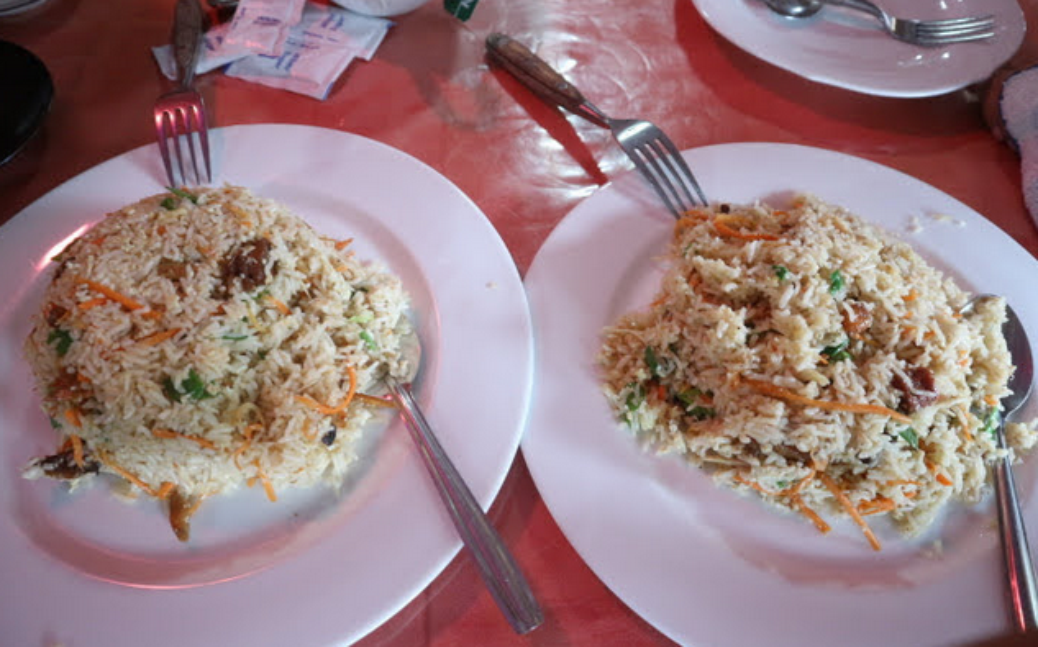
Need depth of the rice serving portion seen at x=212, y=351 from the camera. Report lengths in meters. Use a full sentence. From the lens, the rice serving portion seen at x=212, y=351 is about 0.283 m away.
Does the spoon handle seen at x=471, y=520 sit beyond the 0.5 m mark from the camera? nope
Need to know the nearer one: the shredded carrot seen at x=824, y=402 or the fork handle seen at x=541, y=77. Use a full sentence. In the comparison between the shredded carrot seen at x=824, y=402 and the fork handle seen at x=541, y=77, the closer to the camera is the shredded carrot.
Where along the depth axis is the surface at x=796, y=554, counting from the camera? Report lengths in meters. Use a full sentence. The picture puts the surface at x=796, y=554 at a depth of 0.287 m.
